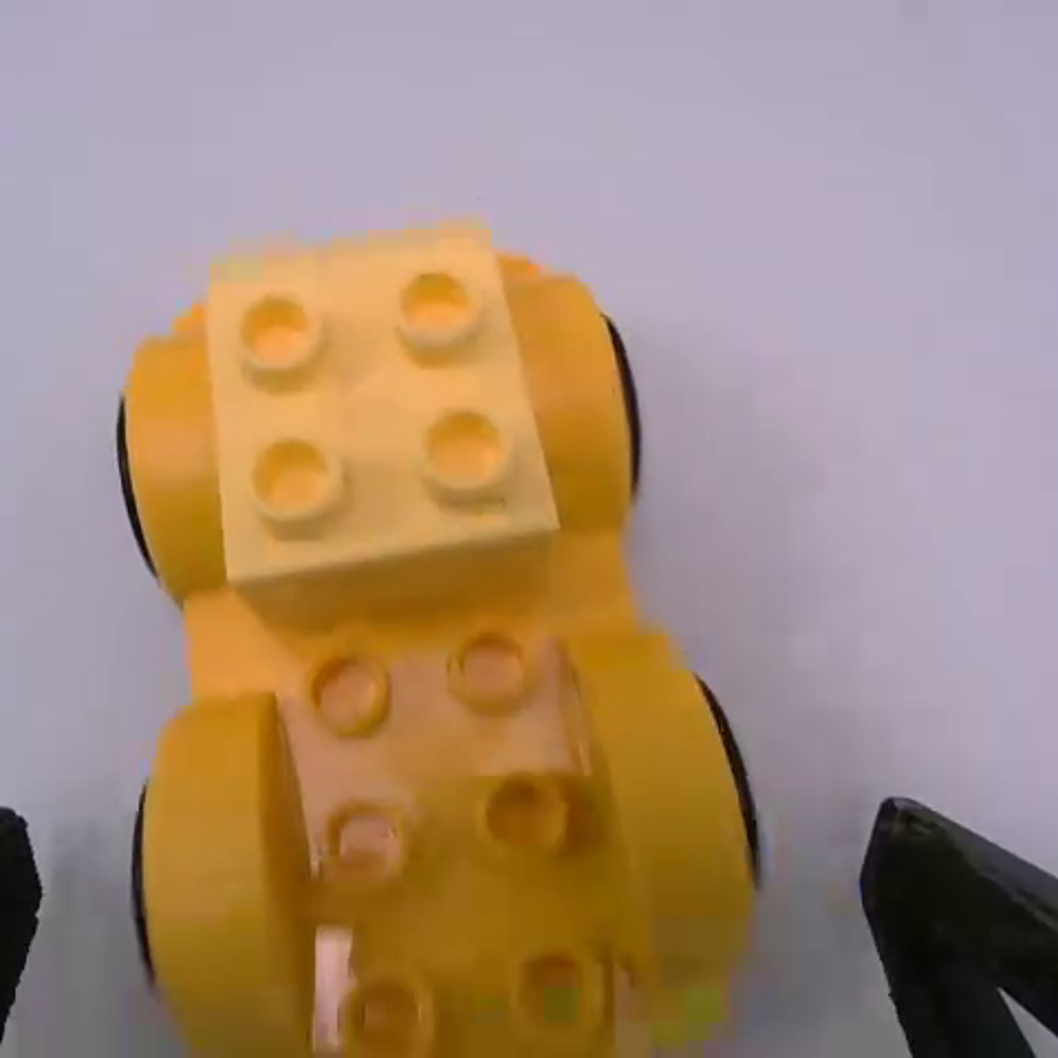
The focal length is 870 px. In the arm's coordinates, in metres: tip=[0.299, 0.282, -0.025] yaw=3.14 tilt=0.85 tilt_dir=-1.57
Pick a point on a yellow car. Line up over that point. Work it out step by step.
Yellow car: at (417, 589)
Going straight down, the gripper lands at: (447, 856)
Error right in the picture ≈ -0.002 m
Error up in the picture ≈ 0.027 m
Picture right, in the arm's axes = (cos(yaw), sin(yaw)) = (cos(3.14), sin(3.14)) = (-1.000, 0.002)
Picture up, in the arm's axes = (-sin(yaw), cos(yaw)) = (-0.002, -1.000)
Move = error right * picture right + error up * picture up = -0.002 * (-1.000, 0.002) + 0.027 * (-0.002, -1.000) = (0.002, -0.027) m
Goal = tip + move = (0.299, 0.282) + (0.002, -0.027) = (0.301, 0.255) m
Length of the move = sqrt(0.002^2 + (-0.027)^2) = 0.027 m
Already lined up (within 0.02 m)? 0.027 >= 0.02, so no
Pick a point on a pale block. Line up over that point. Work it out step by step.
Pale block: at (382, 395)
Going straight down, the gripper lands at: (447, 856)
Error right in the picture ≈ -0.005 m
Error up in the picture ≈ 0.044 m
Picture right, in the arm's axes = (cos(yaw), sin(yaw)) = (cos(3.14), sin(3.14)) = (-1.000, 0.002)
Picture up, in the arm's axes = (-sin(yaw), cos(yaw)) = (-0.002, -1.000)
Move = error right * picture right + error up * picture up = -0.005 * (-1.000, 0.002) + 0.044 * (-0.002, -1.000) = (0.005, -0.044) m
Goal = tip + move = (0.299, 0.282) + (0.005, -0.044) = (0.304, 0.238) m
Length of the move = sqrt(0.005^2 + (-0.044)^2) = 0.044 m
Already lined up (within 0.02 m)? 0.044 >= 0.02, so no
